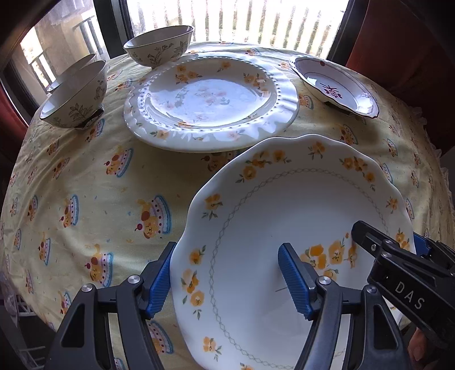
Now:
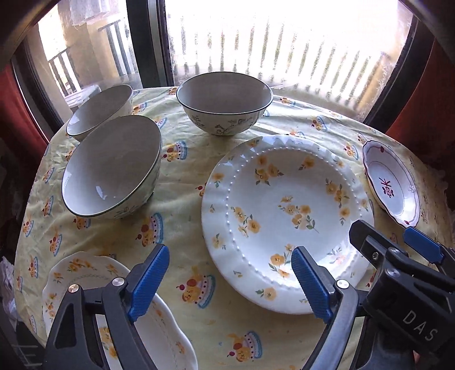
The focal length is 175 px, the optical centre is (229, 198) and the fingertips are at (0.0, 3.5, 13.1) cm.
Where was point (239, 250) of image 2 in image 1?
[144, 111]
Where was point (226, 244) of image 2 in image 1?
[135, 109]
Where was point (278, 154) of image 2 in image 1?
[196, 62]
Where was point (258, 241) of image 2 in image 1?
[170, 113]
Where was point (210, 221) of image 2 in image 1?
[129, 102]
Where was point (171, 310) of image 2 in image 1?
[95, 185]
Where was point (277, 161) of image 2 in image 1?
[195, 68]
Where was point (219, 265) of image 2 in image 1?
[129, 123]
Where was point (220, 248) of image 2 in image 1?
[130, 113]
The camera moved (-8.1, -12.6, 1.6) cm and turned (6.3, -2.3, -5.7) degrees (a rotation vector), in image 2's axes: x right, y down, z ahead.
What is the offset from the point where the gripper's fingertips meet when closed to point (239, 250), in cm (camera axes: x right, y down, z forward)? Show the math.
Match in image 1: (144, 111)
Lens distortion: too large to triangulate
Depth ≈ 14.8 cm
Right of the camera = (x - centre x) · depth / focal length = (239 - 229) · 14.8 / 175 = 0.8 cm
Down from the camera = (y - centre y) · depth / focal length = (250 - 198) · 14.8 / 175 = 4.4 cm
Offset = (right, down, depth) - fingertips = (0.8, 4.4, 14.8) - (0.0, 3.5, 13.1) = (0.8, 0.9, 1.7) cm
Between the fingers? maybe
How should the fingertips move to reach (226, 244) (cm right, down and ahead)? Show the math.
Match in image 1: (135, 109)
Lens distortion: too large to triangulate
Depth ≈ 14.8 cm
Right of the camera = (x - centre x) · depth / focal length = (226 - 229) · 14.8 / 175 = -0.3 cm
Down from the camera = (y - centre y) · depth / focal length = (244 - 198) · 14.8 / 175 = 3.9 cm
Offset = (right, down, depth) - fingertips = (-0.3, 3.9, 14.8) - (0.0, 3.5, 13.1) = (-0.3, 0.4, 1.7) cm
Between the fingers? no
